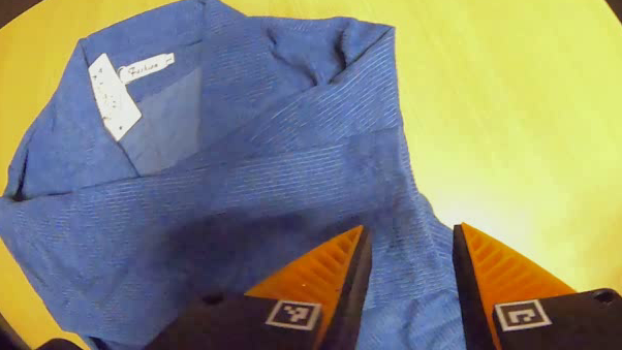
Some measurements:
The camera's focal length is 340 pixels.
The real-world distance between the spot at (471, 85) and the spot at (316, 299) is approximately 26.8 centimeters.
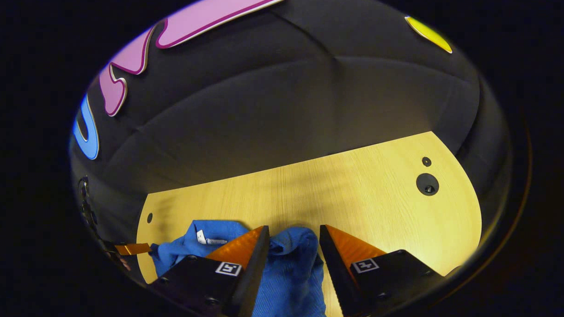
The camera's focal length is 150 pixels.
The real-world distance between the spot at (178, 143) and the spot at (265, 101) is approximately 18.7 centimeters.
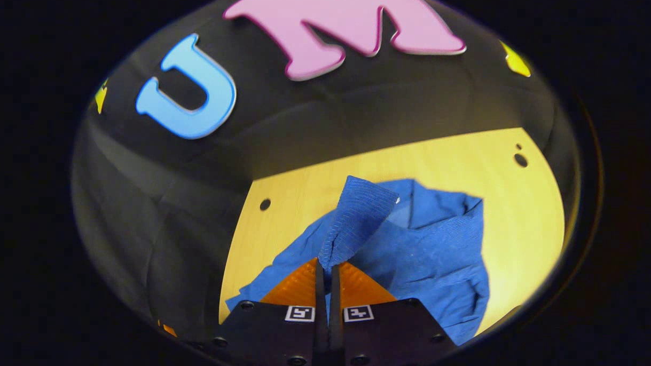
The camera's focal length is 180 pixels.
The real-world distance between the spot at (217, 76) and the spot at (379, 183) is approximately 46.6 centimeters.
